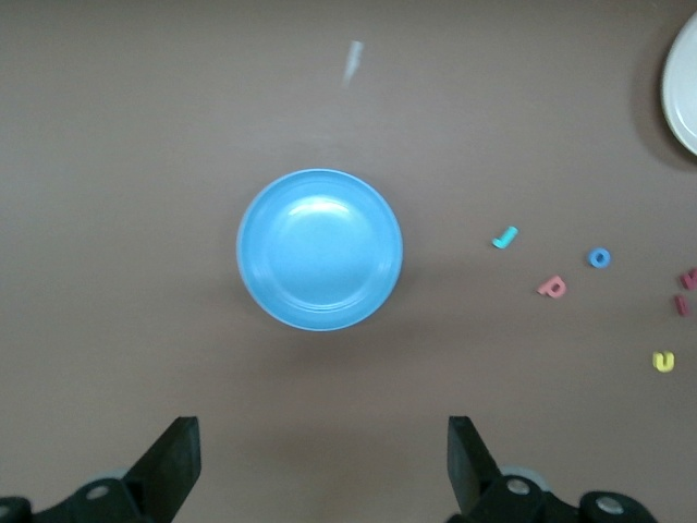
How far away from the viewer does the blue plate at pixel (318, 248) sit? Measure in centimeters. The camera is 52.8cm from the blue plate at pixel (318, 248).
Tell me if the spot at (297, 502) is beyond 30cm from the camera. Reply YES or NO. YES
Does the spot at (364, 394) fall at a range of less than 80cm from the camera? Reply YES or NO. YES
Tell me the distance from the viewpoint to the spot at (650, 397). Measure in centimeters. Depth: 57.3cm.
What distance is the spot at (354, 438) from the camera at? Measure in centimeters. Looks like 57.5cm.
